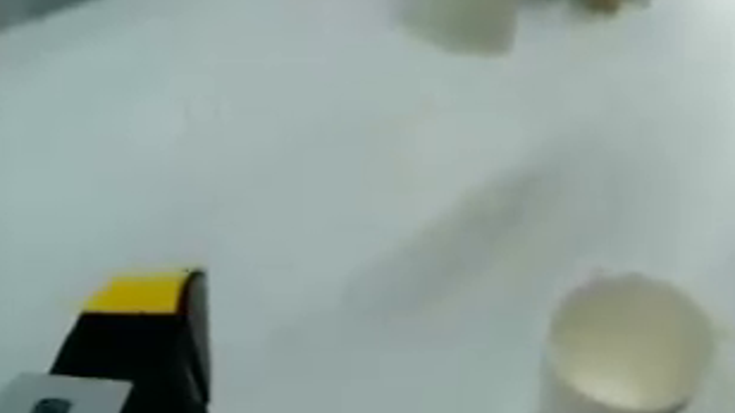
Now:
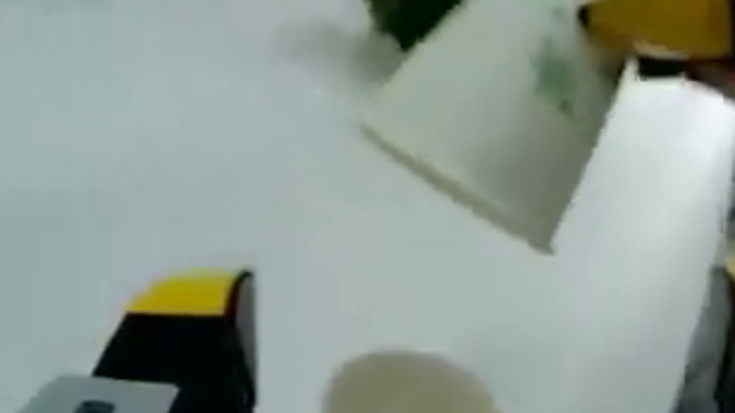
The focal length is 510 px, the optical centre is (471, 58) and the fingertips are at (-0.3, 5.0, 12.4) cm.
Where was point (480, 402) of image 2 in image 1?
[688, 311]
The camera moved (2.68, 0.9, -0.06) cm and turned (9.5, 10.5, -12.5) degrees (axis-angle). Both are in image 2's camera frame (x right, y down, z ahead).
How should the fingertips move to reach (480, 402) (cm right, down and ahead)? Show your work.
Match in image 1: (688, 311)
Lens distortion: too large to triangulate
Estimated depth ~ 18.4 cm
Right of the camera ~ 0.4 cm
Down from the camera ~ 14.9 cm
Offset = (right, down, depth) - fingertips = (0.4, 14.9, 18.4) - (-0.3, 5.0, 12.4) = (0.7, 9.9, 6.0) cm
Between the fingers? no
